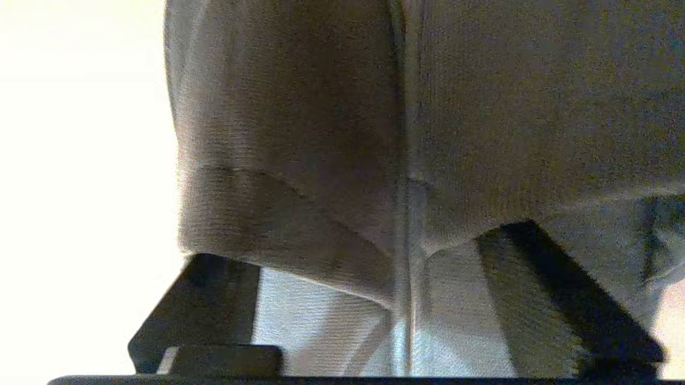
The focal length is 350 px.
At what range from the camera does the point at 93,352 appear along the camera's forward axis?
30.1 cm

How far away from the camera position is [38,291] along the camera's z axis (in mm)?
306

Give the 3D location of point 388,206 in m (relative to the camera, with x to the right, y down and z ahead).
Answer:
(0.016, 0.006, 0.124)

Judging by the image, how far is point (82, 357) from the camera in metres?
0.304

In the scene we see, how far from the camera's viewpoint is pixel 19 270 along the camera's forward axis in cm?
30.6

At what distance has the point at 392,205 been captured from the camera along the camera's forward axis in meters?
0.124

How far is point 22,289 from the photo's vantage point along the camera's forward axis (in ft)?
1.020

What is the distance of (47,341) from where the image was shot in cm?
31.2

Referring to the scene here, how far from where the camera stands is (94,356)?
301mm

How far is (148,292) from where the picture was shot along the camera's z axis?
0.895ft
